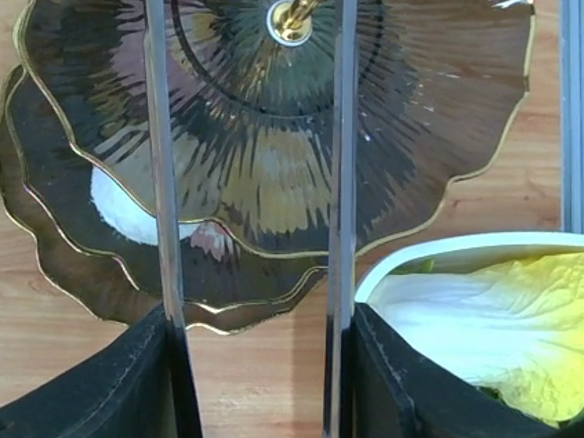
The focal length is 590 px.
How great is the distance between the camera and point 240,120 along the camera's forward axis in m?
0.196

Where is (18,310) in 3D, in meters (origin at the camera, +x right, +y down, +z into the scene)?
(-0.183, 0.061, 0.384)

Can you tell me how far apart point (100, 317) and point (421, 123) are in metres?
0.246

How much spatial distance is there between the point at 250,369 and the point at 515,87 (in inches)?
11.45

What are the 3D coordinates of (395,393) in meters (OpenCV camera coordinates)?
(0.015, 0.025, 0.086)

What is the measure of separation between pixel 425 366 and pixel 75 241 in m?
0.207

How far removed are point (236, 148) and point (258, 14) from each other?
1.70 inches

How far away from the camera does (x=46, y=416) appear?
74 mm

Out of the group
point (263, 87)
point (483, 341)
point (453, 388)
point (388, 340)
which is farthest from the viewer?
point (483, 341)

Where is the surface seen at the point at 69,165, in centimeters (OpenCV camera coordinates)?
(-10.4, -2.5, 27.1)

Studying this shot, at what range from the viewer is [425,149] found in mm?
203

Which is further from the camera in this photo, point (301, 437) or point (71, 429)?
point (301, 437)

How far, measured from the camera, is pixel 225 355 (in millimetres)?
422

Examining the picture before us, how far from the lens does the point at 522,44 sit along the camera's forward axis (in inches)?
7.99

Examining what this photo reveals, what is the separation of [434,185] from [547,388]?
10.30 inches

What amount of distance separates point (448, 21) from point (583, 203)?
42.6 centimetres

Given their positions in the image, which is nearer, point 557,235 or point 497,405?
point 497,405

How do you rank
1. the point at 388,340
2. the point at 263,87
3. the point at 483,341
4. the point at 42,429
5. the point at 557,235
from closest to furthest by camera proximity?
the point at 42,429 → the point at 388,340 → the point at 263,87 → the point at 483,341 → the point at 557,235

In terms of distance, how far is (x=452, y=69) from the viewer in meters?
0.204

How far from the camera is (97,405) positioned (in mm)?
80

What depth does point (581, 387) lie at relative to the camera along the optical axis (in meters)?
0.398

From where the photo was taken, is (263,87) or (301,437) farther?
(301,437)

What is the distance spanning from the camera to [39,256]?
0.358m
